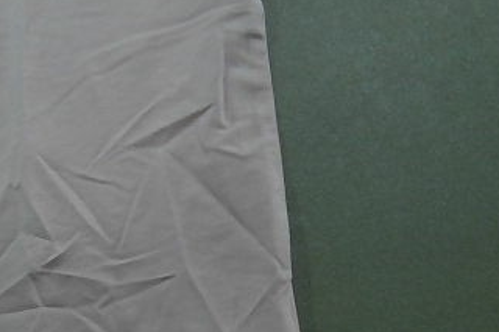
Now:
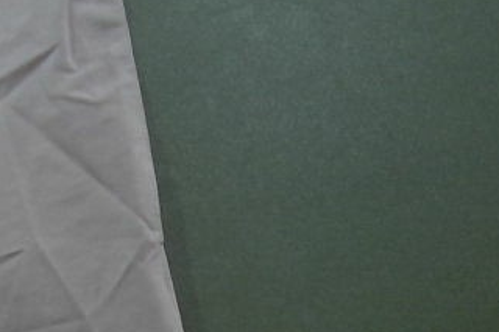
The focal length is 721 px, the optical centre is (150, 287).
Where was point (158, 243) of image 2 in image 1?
[287, 281]
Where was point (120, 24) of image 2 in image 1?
[267, 88]
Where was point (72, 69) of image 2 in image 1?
[224, 126]
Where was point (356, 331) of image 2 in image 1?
out of view
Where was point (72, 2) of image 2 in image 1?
[227, 67]
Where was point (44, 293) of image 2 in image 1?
[190, 313]
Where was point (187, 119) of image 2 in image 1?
[319, 175]
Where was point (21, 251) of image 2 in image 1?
[173, 276]
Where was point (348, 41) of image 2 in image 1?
[464, 117]
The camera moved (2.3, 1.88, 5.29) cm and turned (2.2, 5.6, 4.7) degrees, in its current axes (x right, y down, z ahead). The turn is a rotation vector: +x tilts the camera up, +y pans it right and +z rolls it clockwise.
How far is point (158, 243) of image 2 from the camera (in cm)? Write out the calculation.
Same point in image 1: (287, 281)
Lens distortion: small
Corrected for the turn = (287, 281) rotated by (-2.2, -5.6, -4.7) degrees = (215, 300)
Parallax in x = 215 - 158 = 57 px
Pixels from centre = 215 - 150 = 65 px
Depth = (focal length * move right - pixels from centre * move ahead) / parallax = (721 * 2.3 - 65 * 5.29) / 57 = (1658.3 - 343.85) / 57 = 1314.45 / 57 = 23.1 cm
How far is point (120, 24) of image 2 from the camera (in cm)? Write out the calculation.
Same point in image 1: (267, 88)
Lens distortion: small
Corrected for the turn = (267, 88) rotated by (-2.2, -5.6, -4.7) degrees = (180, 113)
Parallax in y = 113 - 24 = 89 px
Pixels from centre = 113 - 287 = -174 px
Depth = (focal length * move down - pixels from centre * move ahead) / parallax = (721 * 1.88 - (-174) * 5.29) / 89 = (1355.48 - (-920.46)) / 89 = 2275.94 / 89 = 25.6 cm
